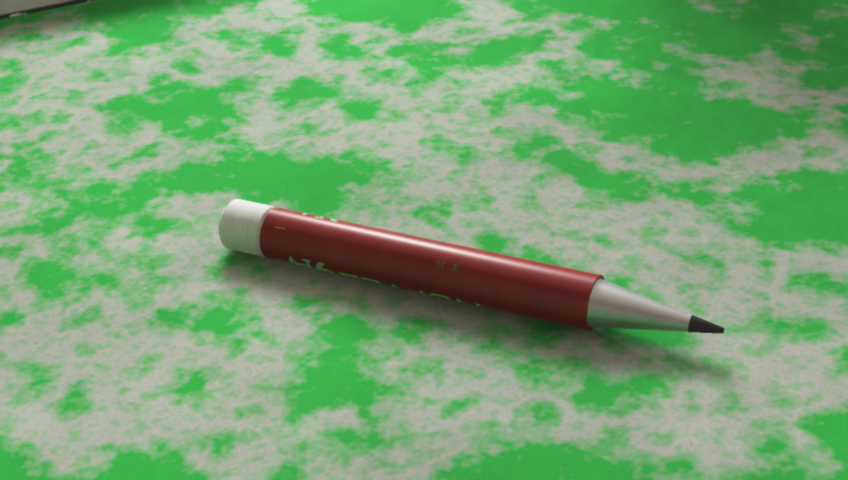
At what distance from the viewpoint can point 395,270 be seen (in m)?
0.330

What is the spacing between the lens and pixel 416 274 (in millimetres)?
327

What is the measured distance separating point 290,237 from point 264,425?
0.063 metres

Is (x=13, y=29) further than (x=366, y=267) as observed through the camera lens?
Yes

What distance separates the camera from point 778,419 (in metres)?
0.286

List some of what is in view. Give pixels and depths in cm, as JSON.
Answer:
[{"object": "marker", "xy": [447, 270], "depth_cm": 32.4}]

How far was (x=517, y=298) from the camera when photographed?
1.039 feet

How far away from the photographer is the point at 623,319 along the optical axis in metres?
0.309

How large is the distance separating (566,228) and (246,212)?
8.6cm

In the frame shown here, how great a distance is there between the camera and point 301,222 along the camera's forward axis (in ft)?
1.122

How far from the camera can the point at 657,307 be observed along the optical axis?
30.7 centimetres

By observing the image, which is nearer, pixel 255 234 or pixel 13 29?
pixel 255 234

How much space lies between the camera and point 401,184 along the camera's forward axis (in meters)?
0.384

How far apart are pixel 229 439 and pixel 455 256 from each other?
72 millimetres

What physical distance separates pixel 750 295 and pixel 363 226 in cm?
9.8

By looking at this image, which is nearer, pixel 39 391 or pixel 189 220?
pixel 39 391

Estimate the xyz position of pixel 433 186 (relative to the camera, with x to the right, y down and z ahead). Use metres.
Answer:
(0.003, -0.015, 0.382)

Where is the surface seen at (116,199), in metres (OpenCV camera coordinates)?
(-0.089, -0.012, 0.385)
